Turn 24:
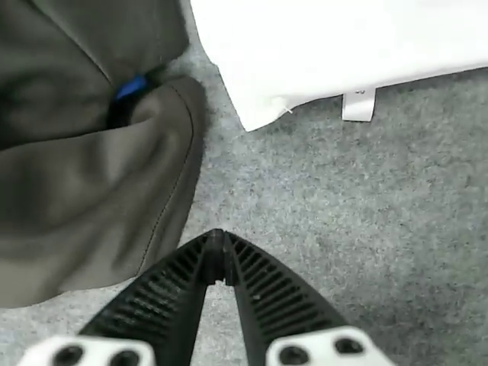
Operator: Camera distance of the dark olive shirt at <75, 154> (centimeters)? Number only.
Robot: 13.0
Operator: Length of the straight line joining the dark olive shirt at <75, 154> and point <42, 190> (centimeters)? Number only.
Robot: 1.7
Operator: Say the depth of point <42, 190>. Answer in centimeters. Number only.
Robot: 12.4
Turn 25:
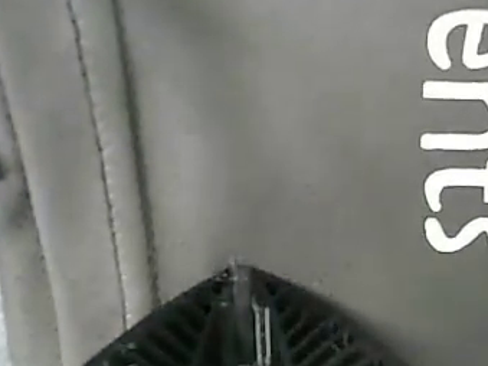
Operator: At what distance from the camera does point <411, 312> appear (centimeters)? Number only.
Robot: 12.2
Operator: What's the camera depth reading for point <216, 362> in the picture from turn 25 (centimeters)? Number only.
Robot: 11.3
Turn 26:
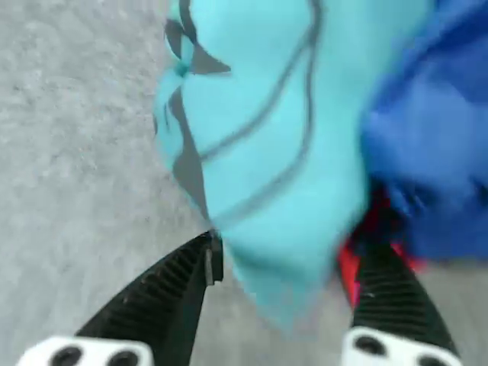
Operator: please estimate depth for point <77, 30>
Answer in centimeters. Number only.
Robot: 16.9
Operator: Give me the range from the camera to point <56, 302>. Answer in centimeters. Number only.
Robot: 19.1
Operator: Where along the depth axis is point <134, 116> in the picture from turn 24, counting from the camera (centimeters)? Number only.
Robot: 15.4
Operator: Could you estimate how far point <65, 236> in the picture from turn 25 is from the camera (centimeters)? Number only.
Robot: 11.7
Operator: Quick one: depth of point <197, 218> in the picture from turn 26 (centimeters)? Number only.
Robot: 17.9
